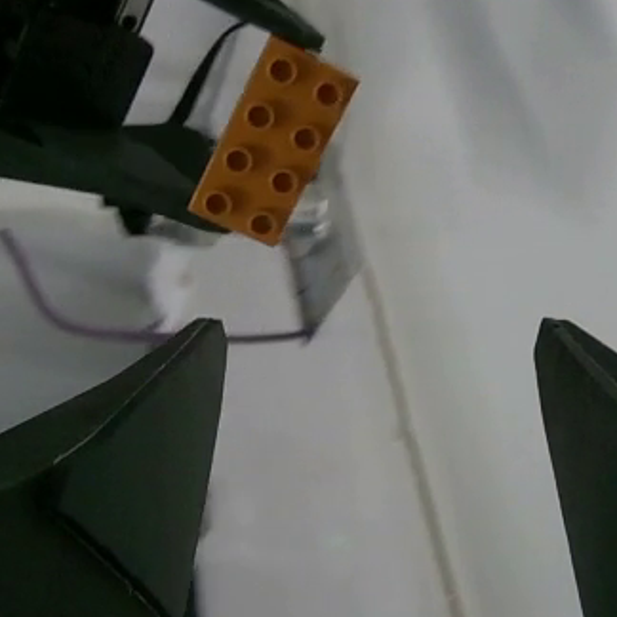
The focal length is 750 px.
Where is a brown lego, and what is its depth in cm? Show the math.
Position in the image: (294, 101)
Edge pixels: (230, 229), (316, 57)
Apparent size = sqrt((316 - 230)^2 + (229 - 57)^2) = 192 px
Real size: about 6.4 cm
Distance = focal length * real size / apparent size = 750 * 6.4 / 192 = 25.0 cm
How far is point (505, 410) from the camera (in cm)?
39.4
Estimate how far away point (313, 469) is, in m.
0.615
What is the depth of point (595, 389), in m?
0.107
